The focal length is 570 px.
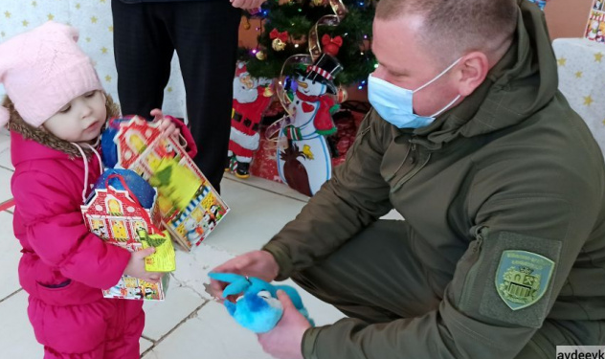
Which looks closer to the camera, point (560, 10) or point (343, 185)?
point (343, 185)

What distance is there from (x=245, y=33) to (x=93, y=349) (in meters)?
2.29

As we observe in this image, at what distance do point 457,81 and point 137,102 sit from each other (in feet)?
4.88

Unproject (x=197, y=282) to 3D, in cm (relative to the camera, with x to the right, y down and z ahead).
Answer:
(-36, 35, 194)

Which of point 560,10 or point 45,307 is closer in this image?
point 45,307

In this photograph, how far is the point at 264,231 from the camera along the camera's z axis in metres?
2.25

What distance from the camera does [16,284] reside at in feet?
6.19

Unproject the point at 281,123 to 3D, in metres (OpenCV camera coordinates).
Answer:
(-0.09, -0.24, 2.46)

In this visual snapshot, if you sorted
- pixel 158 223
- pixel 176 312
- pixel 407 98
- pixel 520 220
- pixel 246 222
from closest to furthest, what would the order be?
pixel 520 220
pixel 407 98
pixel 158 223
pixel 176 312
pixel 246 222

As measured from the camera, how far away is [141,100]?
2.19 m

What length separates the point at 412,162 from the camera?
117 centimetres

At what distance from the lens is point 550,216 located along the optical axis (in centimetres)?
89

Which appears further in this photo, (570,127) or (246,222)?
(246,222)

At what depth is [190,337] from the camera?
1.71 metres

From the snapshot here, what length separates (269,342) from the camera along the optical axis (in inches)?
43.0

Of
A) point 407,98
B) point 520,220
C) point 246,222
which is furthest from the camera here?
point 246,222

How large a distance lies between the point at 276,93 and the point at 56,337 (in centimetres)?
147

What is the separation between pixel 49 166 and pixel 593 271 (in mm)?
1072

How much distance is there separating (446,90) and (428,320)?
413 millimetres

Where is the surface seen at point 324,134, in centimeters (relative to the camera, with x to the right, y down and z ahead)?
(9, -19, 237)

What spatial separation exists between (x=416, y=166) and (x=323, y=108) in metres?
1.24

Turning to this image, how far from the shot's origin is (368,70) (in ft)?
7.65

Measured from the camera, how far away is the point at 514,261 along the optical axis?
0.90 metres
